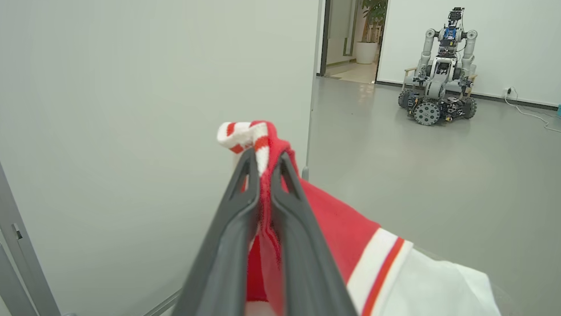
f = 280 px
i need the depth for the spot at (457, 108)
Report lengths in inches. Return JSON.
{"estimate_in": 112.4}
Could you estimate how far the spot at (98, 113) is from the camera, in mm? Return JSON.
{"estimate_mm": 512}
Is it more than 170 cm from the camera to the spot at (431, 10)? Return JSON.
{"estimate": true}
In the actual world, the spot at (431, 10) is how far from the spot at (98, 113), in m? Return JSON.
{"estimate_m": 4.024}
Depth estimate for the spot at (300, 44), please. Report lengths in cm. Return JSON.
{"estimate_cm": 95.2}
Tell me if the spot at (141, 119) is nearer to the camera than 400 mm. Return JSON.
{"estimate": false}
